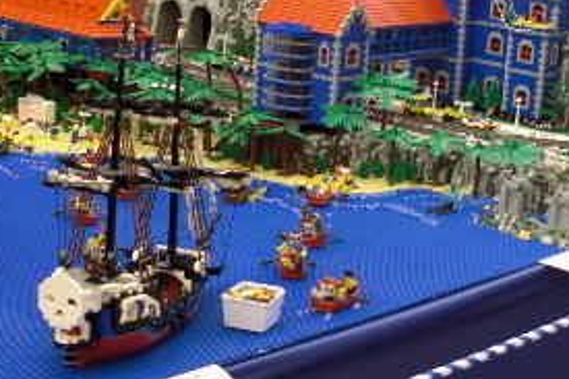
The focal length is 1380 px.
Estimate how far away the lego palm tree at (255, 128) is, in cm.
304.4
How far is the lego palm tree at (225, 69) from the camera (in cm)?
328.5
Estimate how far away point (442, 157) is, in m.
3.01
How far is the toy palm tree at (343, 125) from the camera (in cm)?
318.1
